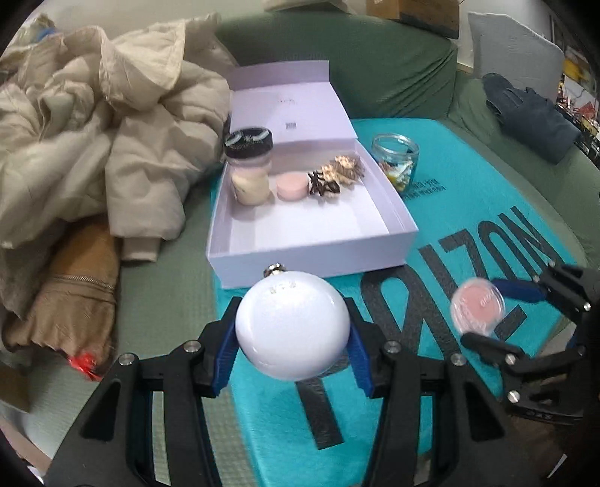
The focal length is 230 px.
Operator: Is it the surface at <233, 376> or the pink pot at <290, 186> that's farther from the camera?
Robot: pink pot at <290, 186>
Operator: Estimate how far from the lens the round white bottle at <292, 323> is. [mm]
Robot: 87
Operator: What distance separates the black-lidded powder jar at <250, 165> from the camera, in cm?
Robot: 27.9
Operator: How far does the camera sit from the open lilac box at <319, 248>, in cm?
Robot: 21.9
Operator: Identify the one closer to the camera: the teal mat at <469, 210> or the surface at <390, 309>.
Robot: surface at <390, 309>
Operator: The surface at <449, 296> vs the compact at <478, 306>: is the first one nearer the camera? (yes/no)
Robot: No.
